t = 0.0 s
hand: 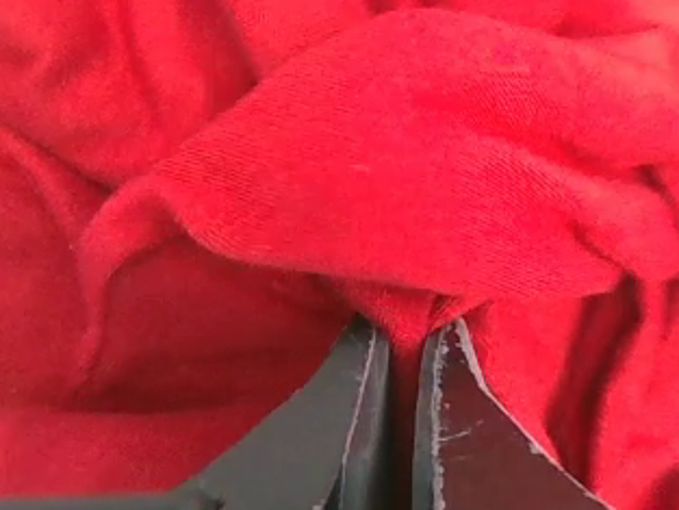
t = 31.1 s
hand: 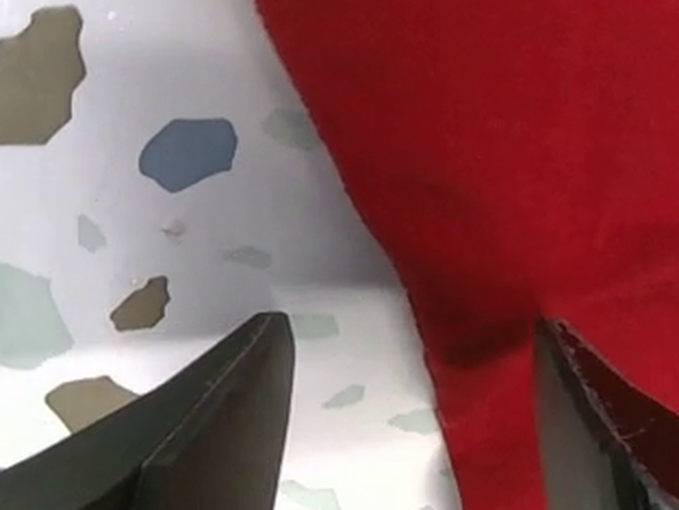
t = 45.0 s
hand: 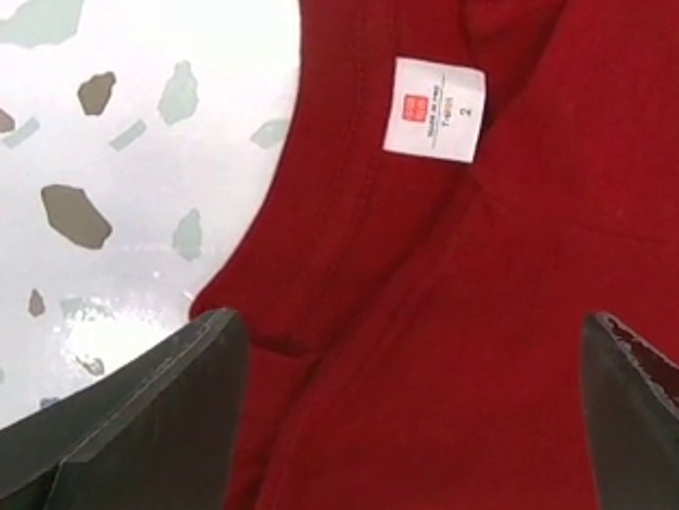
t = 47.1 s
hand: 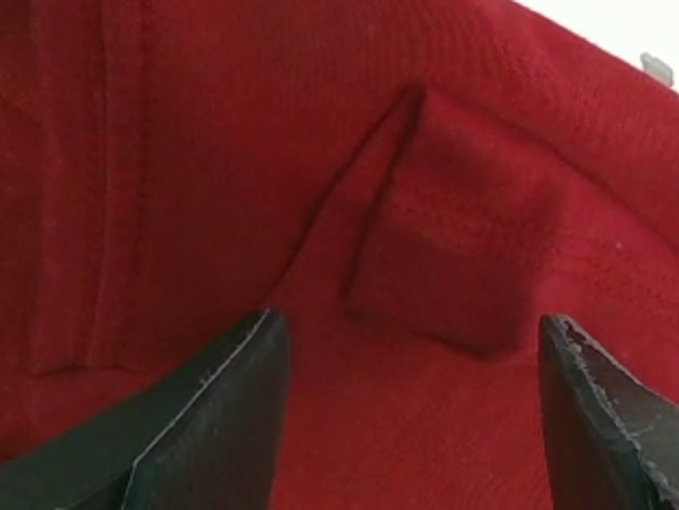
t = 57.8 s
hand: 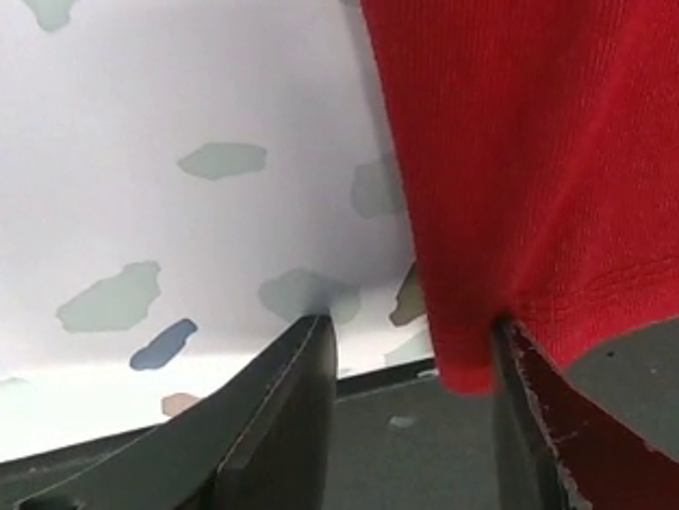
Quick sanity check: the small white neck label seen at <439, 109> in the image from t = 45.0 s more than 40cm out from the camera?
No.

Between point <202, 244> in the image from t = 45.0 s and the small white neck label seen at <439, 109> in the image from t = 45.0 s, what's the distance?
7cm.

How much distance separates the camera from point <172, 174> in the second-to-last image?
14cm.

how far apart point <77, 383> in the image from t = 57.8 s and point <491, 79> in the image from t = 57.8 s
9cm.

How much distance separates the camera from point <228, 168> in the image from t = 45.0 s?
23cm.

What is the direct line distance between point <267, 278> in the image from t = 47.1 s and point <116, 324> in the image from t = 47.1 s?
3cm.

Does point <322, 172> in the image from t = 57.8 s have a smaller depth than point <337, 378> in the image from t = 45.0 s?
Yes.

